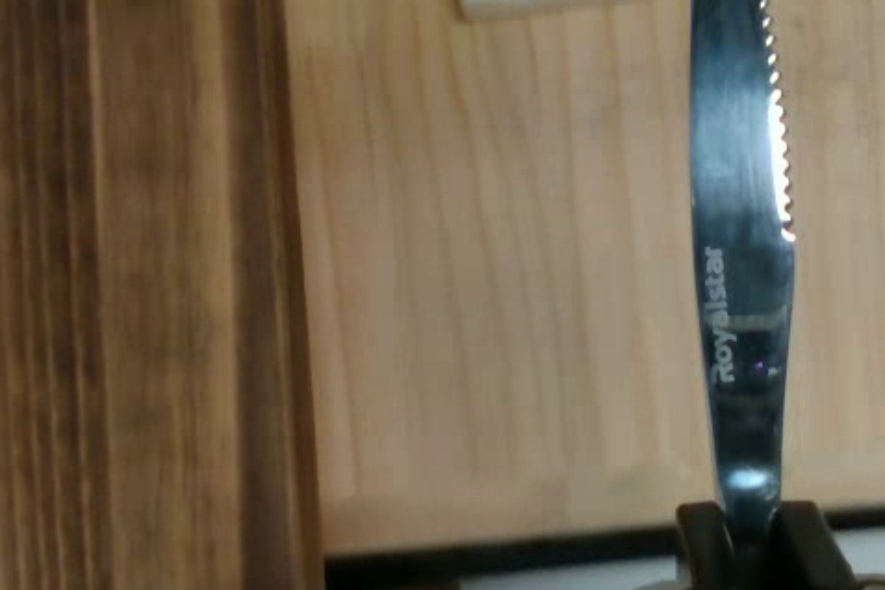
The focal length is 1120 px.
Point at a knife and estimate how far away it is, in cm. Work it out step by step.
Pixel: (739, 128)
Edge pixels: (694, 269), (793, 264)
Size in pixels = √((793 - 694)² + (269 - 264)²) = 99 px
Physical size ≈ 1.6 cm
Distance = focal length · physical size / size in pixels = 1120 · 1.6 / 99 = 18.1 cm
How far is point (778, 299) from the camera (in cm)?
18.1
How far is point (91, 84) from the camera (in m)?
0.298
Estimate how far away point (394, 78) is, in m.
0.398
